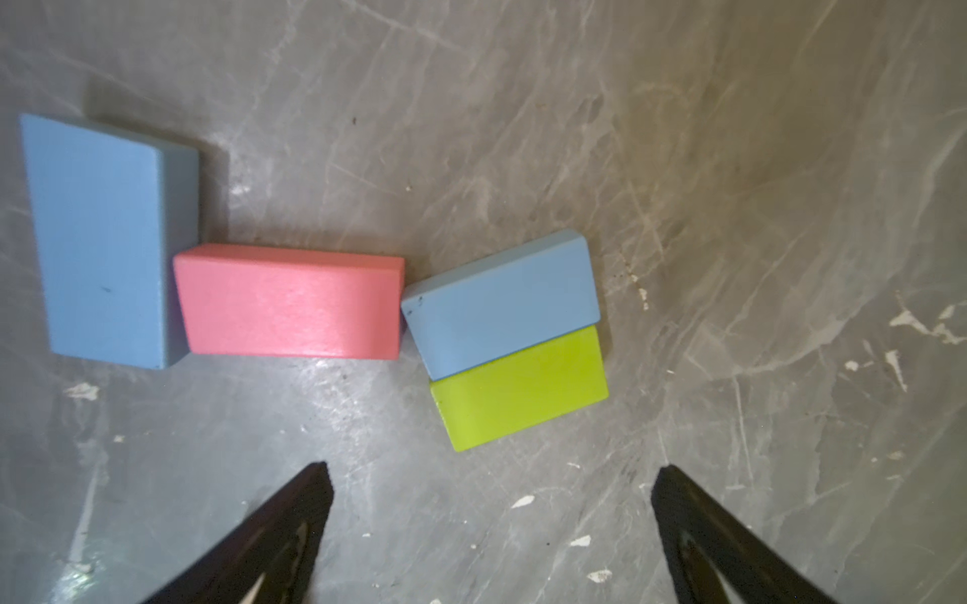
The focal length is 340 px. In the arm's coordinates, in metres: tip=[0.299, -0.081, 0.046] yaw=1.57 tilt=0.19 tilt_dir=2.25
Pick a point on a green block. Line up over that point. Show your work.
Green block: pixel (524, 397)
Going straight down, the gripper lands at: (474, 415)
Gap right in the image ≈ 0.018 m
Gap up in the image ≈ 0.006 m
Image right, in the arm's axes = (cos(yaw), sin(yaw)) = (cos(1.57), sin(1.57)) = (0.001, 1.000)
Image up, in the arm's axes = (-sin(yaw), cos(yaw)) = (-1.000, 0.001)
Move = gap right × image right + gap up × image up = 0.018 × (0.001, 1.000) + 0.006 × (-1.000, 0.001) = (-0.006, 0.018) m
Target = tip + move = (0.299, -0.081) + (-0.006, 0.018) = (0.293, -0.063) m
Distance to move = √((-0.006)² + 0.018²) = 0.019 m
Lined up already (within 0.02 m)? 0.019 < 0.02, so yes
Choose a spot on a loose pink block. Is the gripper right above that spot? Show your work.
Loose pink block: pixel (288, 303)
Going straight down, the gripper lands at: (474, 415)
Gap right in the image ≈ -0.054 m
Gap up in the image ≈ 0.044 m
Image right, in the arm's axes = (cos(yaw), sin(yaw)) = (cos(1.57), sin(1.57)) = (0.001, 1.000)
Image up, in the arm's axes = (-sin(yaw), cos(yaw)) = (-1.000, 0.001)
Move = gap right × image right + gap up × image up = -0.054 × (0.001, 1.000) + 0.044 × (-1.000, 0.001) = (-0.044, -0.054) m
Target = tip + move = (0.299, -0.081) + (-0.044, -0.054) = (0.255, -0.135) m
Distance to move = √((-0.044)² + (-0.054)²) = 0.070 m
Lined up (within 0.02 m)? 0.070 ≥ 0.02, so no
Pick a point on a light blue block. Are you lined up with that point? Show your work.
Light blue block: pixel (502, 303)
Going straight down, the gripper lands at: (474, 415)
Gap right in the image ≈ 0.010 m
Gap up in the image ≈ 0.040 m
Image right, in the arm's axes = (cos(yaw), sin(yaw)) = (cos(1.57), sin(1.57)) = (0.001, 1.000)
Image up, in the arm's axes = (-sin(yaw), cos(yaw)) = (-1.000, 0.001)
Move = gap right × image right + gap up × image up = 0.010 × (0.001, 1.000) + 0.040 × (-1.000, 0.001) = (-0.040, 0.010) m
Target = tip + move = (0.299, -0.081) + (-0.040, 0.010) = (0.259, -0.071) m
Distance to move = √((-0.040)² + 0.010²) = 0.041 m
Lined up (within 0.02 m)? 0.041 ≥ 0.02, so no
